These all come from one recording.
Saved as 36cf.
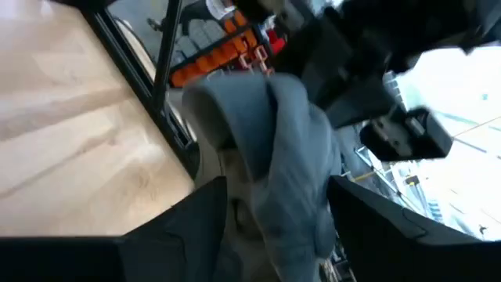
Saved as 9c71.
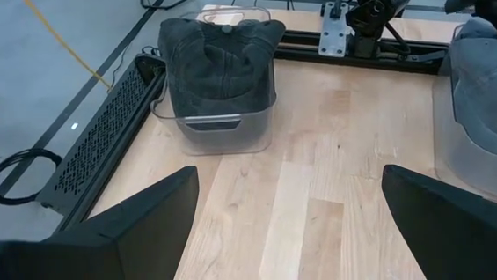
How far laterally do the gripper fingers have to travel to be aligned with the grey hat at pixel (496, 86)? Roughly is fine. 28 centimeters right
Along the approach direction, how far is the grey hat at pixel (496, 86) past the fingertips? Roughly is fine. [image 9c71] 25 centimeters
